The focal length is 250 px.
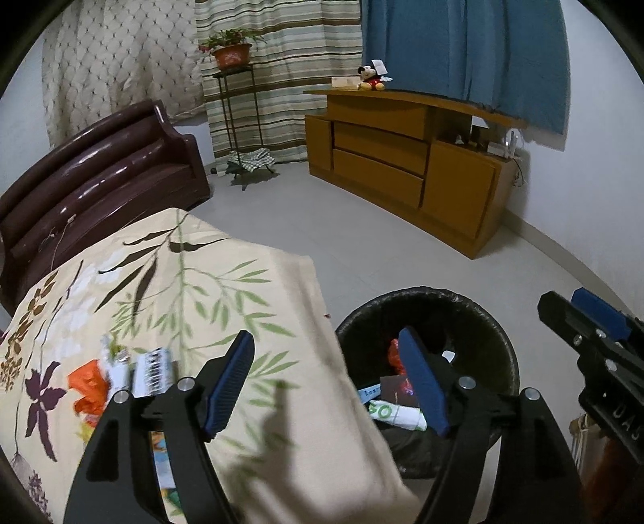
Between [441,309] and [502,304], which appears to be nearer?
[441,309]

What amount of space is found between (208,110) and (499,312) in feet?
8.271

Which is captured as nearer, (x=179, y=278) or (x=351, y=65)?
(x=179, y=278)

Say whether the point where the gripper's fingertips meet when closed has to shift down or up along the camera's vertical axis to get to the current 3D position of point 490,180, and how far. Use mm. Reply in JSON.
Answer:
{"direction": "up", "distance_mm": 398}

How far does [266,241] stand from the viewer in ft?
4.121

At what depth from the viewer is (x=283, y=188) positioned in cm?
170.4

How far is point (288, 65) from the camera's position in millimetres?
1447

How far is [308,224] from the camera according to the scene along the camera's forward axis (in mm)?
1343

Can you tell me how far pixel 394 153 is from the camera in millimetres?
1120

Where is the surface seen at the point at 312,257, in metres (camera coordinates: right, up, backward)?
(-0.061, 0.062, -1.137)

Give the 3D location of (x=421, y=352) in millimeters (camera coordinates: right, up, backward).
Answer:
(39, -33, -91)

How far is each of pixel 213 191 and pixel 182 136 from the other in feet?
1.830

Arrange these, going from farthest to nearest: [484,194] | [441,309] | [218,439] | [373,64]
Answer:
[373,64] → [484,194] → [441,309] → [218,439]

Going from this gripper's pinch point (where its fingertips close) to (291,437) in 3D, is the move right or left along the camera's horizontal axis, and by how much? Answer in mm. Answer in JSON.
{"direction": "left", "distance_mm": 19}

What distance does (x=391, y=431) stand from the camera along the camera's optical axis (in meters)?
0.258

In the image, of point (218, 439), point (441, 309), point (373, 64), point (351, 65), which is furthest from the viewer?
point (351, 65)

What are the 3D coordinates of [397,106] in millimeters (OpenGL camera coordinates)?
(325, 751, -910)

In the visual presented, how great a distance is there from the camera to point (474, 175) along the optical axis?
828mm

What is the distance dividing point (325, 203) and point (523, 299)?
48.61 inches

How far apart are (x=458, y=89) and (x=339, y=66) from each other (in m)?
0.981

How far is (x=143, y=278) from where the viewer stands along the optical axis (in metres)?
0.230

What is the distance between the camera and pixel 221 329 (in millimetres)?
172

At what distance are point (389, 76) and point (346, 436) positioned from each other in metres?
1.612

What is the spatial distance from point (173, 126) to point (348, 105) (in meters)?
1.668

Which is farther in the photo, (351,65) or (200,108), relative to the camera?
(200,108)

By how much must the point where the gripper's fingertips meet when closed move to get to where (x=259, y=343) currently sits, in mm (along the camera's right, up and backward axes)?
(-46, -15, -31)

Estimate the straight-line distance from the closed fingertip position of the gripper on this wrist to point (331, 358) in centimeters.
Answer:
5.5
